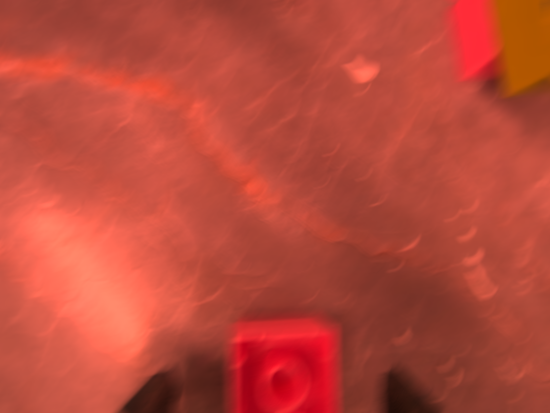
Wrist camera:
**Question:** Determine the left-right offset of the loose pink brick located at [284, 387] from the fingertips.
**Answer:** right: 0.1 cm

